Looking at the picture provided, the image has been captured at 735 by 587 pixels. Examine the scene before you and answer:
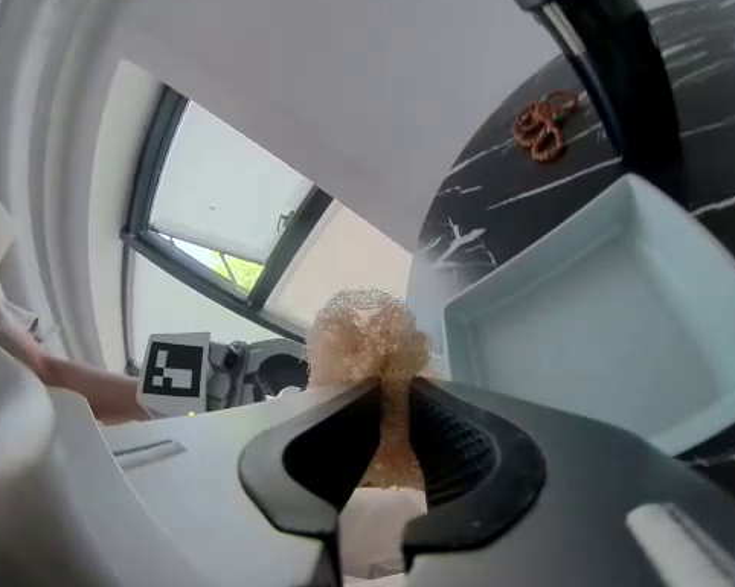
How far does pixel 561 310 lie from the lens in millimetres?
142

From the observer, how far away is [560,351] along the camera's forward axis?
0.132m

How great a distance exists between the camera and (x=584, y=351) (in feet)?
0.383

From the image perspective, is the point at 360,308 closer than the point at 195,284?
Yes

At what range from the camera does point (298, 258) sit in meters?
1.243

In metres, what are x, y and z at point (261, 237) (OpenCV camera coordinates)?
(-0.642, -0.326, 1.311)

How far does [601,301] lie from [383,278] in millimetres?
1209

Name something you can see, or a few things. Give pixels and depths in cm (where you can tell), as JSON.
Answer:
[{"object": "scrubber", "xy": [365, 337], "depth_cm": 11.7}, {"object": "pan", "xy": [621, 323]}]

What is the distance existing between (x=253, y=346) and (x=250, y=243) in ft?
4.205

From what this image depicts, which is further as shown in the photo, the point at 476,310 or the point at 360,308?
the point at 476,310

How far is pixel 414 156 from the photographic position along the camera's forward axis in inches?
24.88

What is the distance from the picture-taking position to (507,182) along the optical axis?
0.264m

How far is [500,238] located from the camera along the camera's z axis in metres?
0.236

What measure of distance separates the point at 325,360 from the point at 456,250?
0.249 metres

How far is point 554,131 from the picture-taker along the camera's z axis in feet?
0.655

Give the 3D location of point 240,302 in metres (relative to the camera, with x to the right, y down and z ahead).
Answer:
(-0.778, 0.067, 1.346)

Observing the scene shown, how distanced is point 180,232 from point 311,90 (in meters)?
1.249
